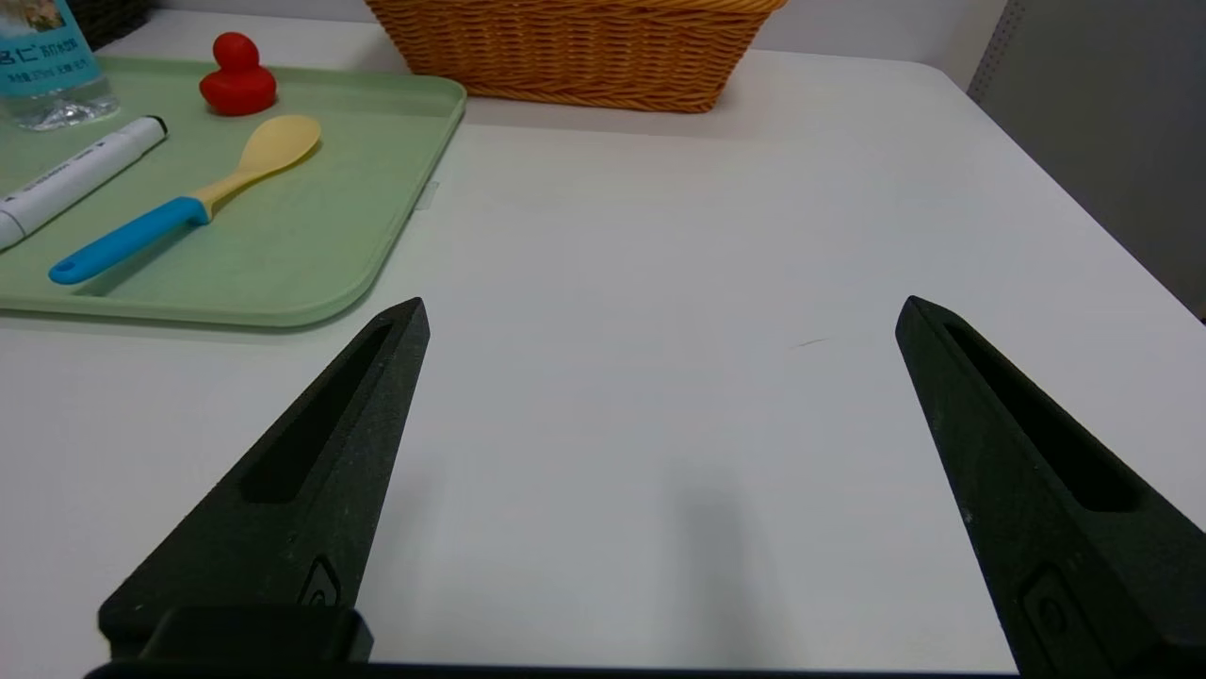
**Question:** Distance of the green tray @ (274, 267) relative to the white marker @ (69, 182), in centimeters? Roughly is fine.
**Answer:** Approx. 13 cm.

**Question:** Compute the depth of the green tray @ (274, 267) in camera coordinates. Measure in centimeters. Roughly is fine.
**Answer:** Approx. 28 cm.

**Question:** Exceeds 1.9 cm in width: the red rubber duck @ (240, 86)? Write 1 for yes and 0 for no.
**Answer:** 1

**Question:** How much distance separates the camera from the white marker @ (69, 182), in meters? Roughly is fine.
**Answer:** Approx. 0.31 m.

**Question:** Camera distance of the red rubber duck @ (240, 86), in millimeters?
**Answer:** Approx. 393 mm.

